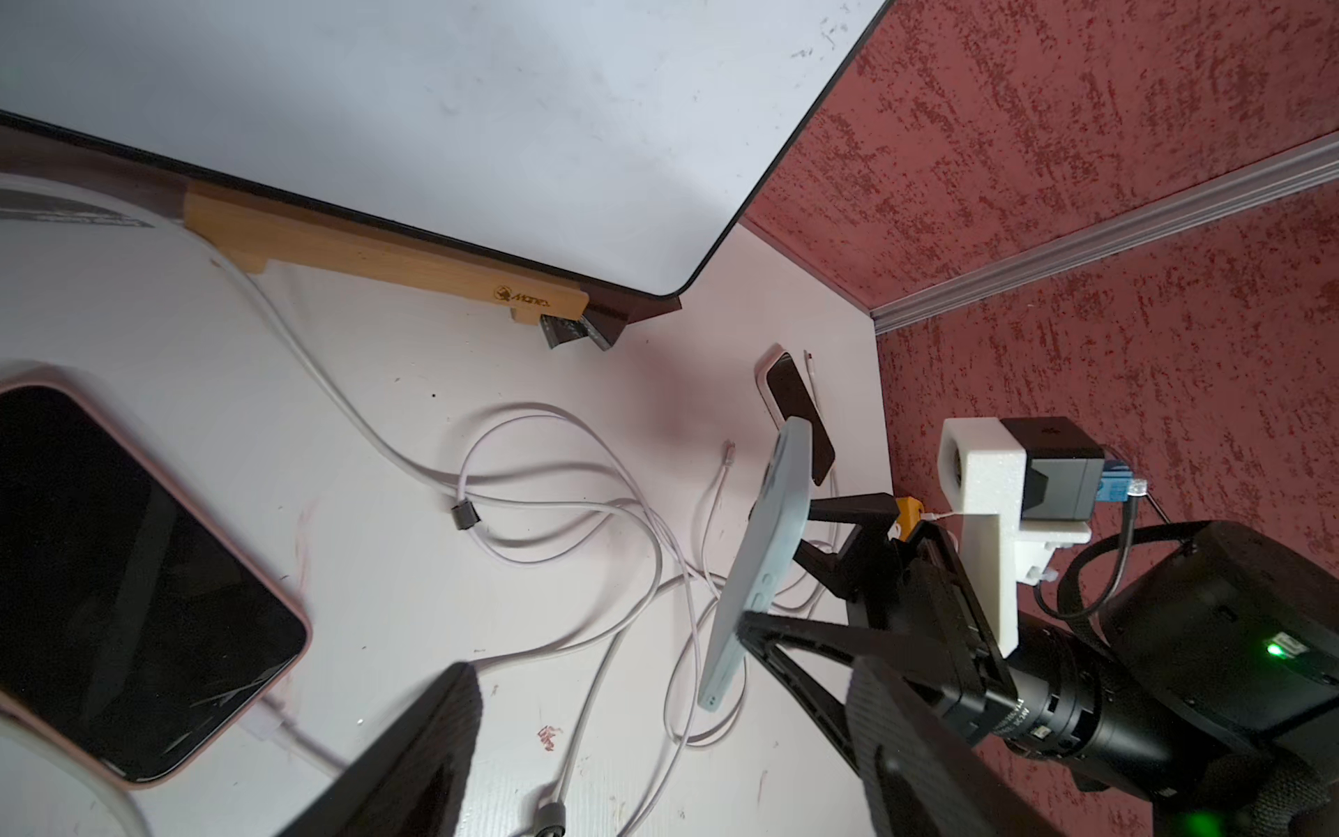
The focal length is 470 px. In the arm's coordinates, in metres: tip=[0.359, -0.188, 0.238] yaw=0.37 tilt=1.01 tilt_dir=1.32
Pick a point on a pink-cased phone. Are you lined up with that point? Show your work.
Pink-cased phone: at (130, 580)
Where the gripper would land if it went straight down: (383, 609)
Offset right in the picture ≈ -0.098 m
Offset up in the picture ≈ 0.016 m
Picture right, in the arm's axes = (cos(yaw), sin(yaw)) = (cos(0.37), sin(0.37)) = (0.932, 0.362)
Picture up, in the arm's axes = (-sin(yaw), cos(yaw)) = (-0.362, 0.932)
Move = offset right * picture right + offset up * picture up = -0.098 * (0.932, 0.362) + 0.016 * (-0.362, 0.932) = (-0.097, -0.021) m
New position = tip + move = (0.359, -0.188) + (-0.097, -0.021) = (0.262, -0.209) m
Distance to move = sqrt((-0.097)^2 + (-0.021)^2) = 0.099 m
Lined up (within 0.02 m)? 0.099 >= 0.02, so no
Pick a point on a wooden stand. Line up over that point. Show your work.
Wooden stand: at (390, 261)
Where the gripper would land if it went straight down: (383, 609)
Offset right in the picture ≈ -0.034 m
Offset up in the picture ≈ 0.160 m
Picture right, in the arm's axes = (cos(yaw), sin(yaw)) = (cos(0.37), sin(0.37)) = (0.932, 0.362)
Picture up, in the arm's axes = (-sin(yaw), cos(yaw)) = (-0.362, 0.932)
Move = offset right * picture right + offset up * picture up = -0.034 * (0.932, 0.362) + 0.160 * (-0.362, 0.932) = (-0.090, 0.137) m
New position = tip + move = (0.359, -0.188) + (-0.090, 0.137) = (0.269, -0.051) m
Distance to move = sqrt((-0.090)^2 + 0.137^2) = 0.164 m
Lined up already (within 0.02 m)? 0.164 >= 0.02, so no
